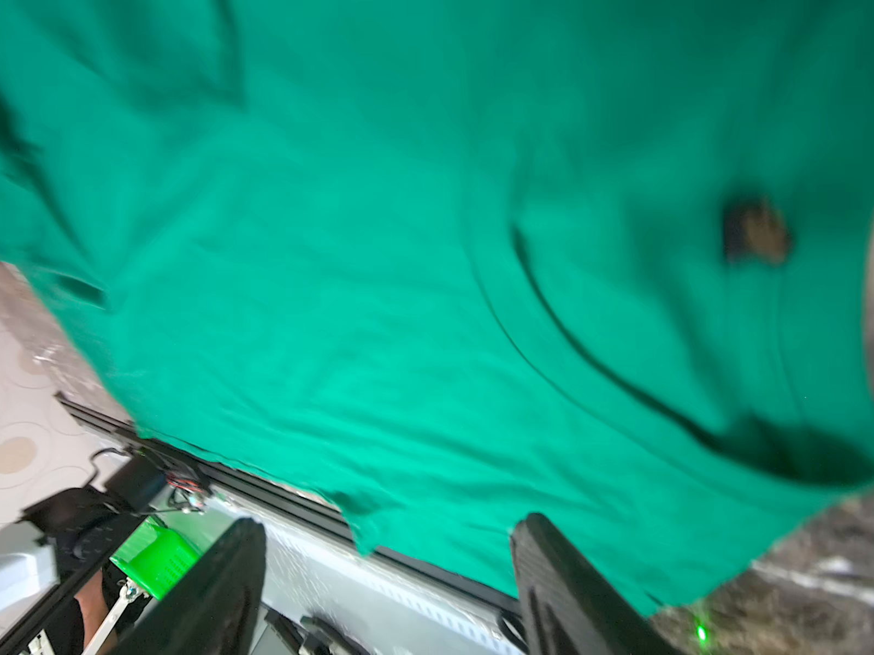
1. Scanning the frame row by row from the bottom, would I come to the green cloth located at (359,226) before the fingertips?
no
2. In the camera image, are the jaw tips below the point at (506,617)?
no
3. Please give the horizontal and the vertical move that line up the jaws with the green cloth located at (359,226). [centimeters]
1.4 centimeters left / 5.3 centimeters up
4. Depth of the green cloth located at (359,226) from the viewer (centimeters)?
15.6 centimeters
